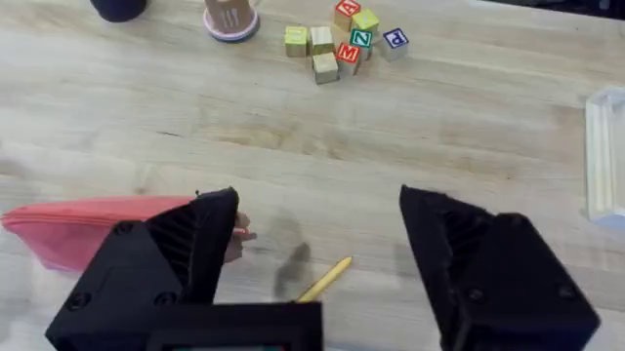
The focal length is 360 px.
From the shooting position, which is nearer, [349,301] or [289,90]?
[349,301]

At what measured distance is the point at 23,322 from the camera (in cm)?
39.7

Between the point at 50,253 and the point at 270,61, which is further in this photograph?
the point at 270,61

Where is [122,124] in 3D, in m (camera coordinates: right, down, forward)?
(-0.263, -0.063, 0.484)

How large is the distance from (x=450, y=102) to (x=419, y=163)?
108mm

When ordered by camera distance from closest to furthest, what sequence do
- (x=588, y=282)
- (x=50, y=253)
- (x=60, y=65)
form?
(x=50, y=253)
(x=588, y=282)
(x=60, y=65)

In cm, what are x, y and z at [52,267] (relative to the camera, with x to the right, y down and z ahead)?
(-30.6, 11.2, 41.2)

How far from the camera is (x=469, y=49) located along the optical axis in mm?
544

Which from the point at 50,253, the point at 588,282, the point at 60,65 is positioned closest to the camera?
the point at 50,253

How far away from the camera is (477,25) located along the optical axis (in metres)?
0.560

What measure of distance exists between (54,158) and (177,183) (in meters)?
0.167

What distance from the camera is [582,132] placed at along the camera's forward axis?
50.0 cm

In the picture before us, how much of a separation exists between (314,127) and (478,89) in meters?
0.246

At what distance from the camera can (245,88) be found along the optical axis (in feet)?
1.669

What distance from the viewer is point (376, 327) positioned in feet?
1.331

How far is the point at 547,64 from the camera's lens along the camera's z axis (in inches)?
21.19

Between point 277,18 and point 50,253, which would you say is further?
point 277,18

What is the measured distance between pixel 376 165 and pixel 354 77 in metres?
0.139

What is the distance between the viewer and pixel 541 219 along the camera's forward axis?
45.4 centimetres

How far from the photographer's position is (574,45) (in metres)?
0.552

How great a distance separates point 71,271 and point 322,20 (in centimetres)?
47.9

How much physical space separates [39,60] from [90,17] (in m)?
0.099

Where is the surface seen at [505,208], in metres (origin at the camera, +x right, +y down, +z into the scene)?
(0.242, 0.048, 0.458)
